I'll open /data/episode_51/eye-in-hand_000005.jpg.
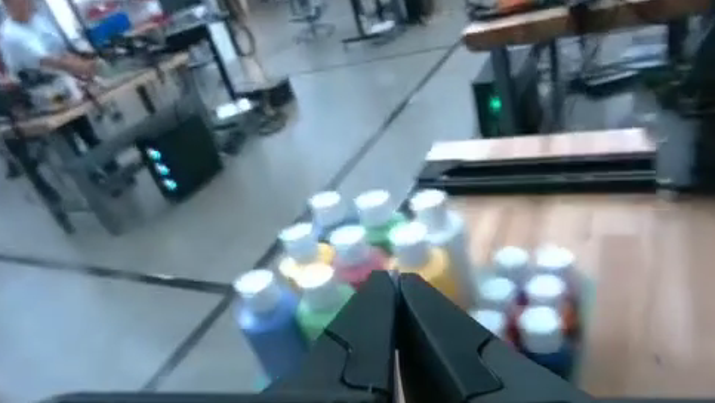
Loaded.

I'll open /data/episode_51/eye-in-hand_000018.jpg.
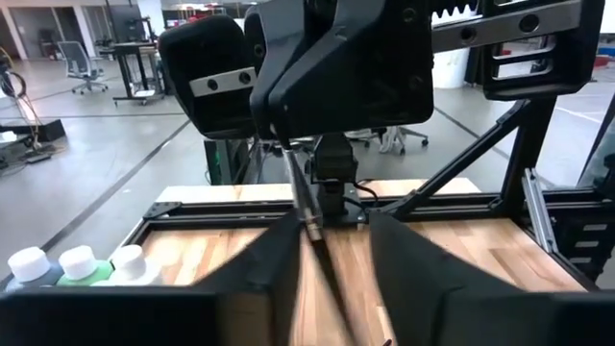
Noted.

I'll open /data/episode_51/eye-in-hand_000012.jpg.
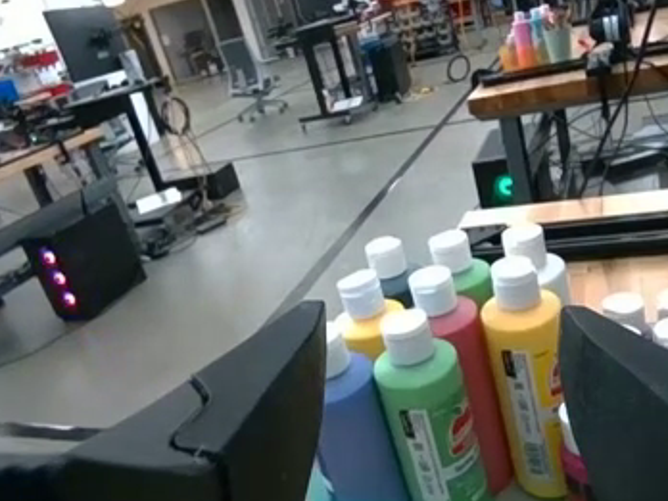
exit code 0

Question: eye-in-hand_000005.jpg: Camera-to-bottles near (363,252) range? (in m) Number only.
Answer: 0.38

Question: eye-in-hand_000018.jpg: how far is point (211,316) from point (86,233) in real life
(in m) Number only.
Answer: 2.45

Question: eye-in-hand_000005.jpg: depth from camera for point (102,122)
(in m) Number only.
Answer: 3.21

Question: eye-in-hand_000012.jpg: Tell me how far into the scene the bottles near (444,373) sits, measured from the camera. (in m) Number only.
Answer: 0.34

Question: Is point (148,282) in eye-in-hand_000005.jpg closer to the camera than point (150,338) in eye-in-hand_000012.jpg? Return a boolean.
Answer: True

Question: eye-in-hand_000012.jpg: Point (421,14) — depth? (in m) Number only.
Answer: 5.69

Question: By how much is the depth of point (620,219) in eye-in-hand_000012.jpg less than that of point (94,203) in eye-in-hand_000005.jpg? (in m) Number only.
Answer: 2.30

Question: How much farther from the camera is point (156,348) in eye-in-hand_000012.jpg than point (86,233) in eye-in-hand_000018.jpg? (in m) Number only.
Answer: 0.73

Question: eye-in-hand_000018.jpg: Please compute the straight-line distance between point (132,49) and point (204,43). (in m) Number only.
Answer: 5.59

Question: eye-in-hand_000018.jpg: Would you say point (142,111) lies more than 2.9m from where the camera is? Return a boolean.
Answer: True

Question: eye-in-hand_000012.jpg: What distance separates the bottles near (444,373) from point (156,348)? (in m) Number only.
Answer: 2.53

